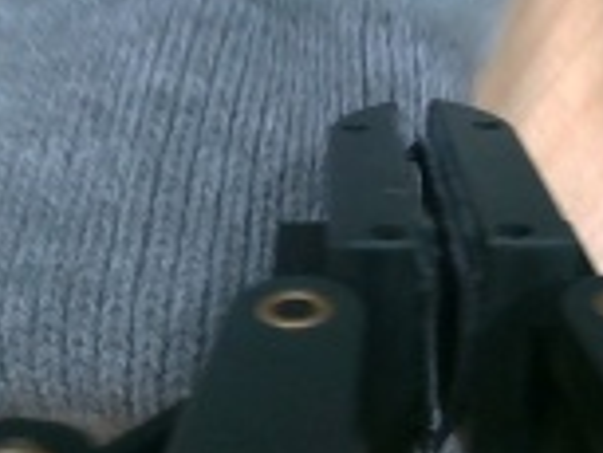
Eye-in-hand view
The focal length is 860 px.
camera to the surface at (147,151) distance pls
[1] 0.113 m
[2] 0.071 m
[1]
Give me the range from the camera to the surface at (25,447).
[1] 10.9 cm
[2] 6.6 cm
[2]
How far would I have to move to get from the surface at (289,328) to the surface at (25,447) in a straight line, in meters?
0.023 m.
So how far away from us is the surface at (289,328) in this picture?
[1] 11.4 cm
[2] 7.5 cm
[2]
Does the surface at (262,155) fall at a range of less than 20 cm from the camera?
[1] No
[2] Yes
[2]
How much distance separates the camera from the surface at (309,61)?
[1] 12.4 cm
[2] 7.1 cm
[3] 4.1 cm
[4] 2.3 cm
[1]
